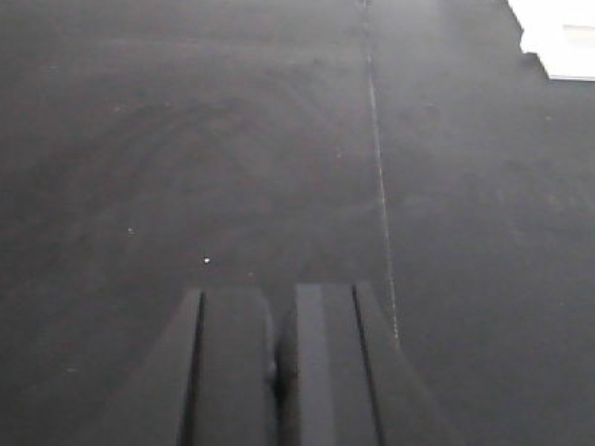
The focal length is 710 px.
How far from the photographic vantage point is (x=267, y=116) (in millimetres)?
495

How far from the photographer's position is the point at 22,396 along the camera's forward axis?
29.6cm

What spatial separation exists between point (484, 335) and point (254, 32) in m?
0.375

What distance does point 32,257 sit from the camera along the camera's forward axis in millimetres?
363

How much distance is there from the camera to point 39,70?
0.535 m

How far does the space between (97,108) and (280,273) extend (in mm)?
211

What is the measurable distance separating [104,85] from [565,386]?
36.9 cm

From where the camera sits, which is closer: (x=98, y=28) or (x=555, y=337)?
(x=555, y=337)

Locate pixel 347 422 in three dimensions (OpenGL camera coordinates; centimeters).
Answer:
(0.6, -2.2, -8.4)

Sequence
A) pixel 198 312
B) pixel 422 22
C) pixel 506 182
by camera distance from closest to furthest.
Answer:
pixel 198 312
pixel 506 182
pixel 422 22

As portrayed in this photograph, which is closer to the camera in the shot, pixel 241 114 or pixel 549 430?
pixel 549 430

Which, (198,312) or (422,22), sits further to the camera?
(422,22)

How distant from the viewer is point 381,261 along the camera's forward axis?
37.5 centimetres

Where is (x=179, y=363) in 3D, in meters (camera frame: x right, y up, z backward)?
(-0.015, -0.018, -0.092)

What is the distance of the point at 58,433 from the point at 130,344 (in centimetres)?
4.9

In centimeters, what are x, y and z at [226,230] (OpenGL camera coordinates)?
(-3.9, -0.4, -39.0)

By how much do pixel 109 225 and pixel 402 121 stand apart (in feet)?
0.720

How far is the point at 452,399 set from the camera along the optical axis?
30.8cm

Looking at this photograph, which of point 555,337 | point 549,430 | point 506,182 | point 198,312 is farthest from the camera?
point 506,182

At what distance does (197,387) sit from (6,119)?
1.434 feet

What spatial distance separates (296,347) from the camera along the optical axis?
96 millimetres

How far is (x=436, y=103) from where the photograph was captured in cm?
52.3

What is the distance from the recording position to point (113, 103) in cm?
49.9
